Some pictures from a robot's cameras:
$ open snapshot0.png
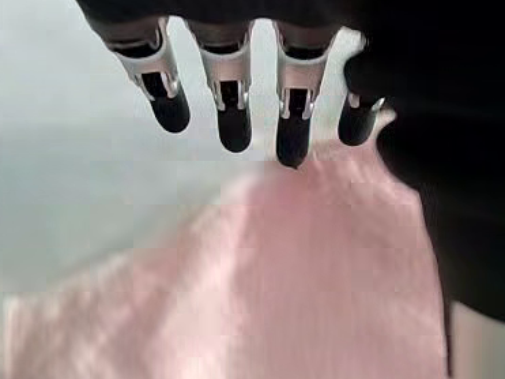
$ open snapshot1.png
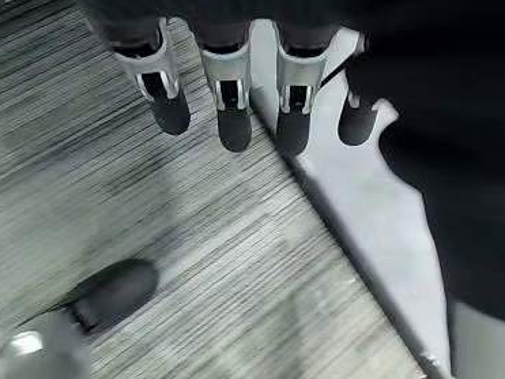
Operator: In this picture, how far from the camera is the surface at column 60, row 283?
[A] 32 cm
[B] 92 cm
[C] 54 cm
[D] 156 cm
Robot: [C]
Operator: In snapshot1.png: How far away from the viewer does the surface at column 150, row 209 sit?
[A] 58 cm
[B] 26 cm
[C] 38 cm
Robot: [A]
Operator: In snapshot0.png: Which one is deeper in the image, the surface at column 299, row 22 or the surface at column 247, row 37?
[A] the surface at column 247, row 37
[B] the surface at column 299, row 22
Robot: [A]
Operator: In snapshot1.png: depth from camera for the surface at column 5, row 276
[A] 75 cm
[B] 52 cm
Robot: [B]
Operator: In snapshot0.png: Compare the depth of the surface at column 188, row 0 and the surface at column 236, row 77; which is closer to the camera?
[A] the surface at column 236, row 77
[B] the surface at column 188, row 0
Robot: [B]
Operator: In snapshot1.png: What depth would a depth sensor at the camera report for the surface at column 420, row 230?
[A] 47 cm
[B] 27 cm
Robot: [A]
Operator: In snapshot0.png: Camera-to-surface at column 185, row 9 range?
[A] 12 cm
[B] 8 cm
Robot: [B]
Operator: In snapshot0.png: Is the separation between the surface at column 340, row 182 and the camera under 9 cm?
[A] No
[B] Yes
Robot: [A]
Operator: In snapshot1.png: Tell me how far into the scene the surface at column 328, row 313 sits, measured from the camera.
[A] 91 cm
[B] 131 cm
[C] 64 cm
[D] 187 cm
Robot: [C]
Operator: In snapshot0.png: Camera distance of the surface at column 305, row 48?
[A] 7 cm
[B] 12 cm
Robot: [B]
